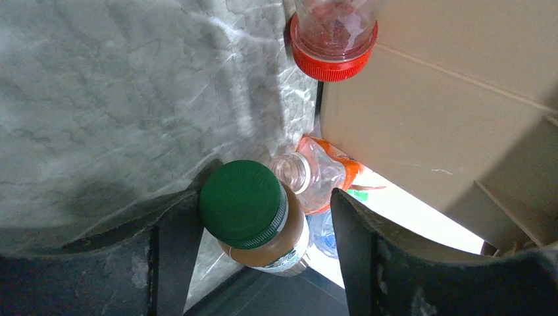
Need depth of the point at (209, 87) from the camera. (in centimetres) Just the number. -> 11.6
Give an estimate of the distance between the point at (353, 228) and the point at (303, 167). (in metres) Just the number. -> 0.108
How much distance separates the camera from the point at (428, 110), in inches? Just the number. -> 6.1
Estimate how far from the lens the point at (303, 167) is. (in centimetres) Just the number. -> 20.9
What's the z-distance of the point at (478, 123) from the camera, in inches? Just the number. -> 5.5
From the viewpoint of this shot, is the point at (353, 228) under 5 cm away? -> no
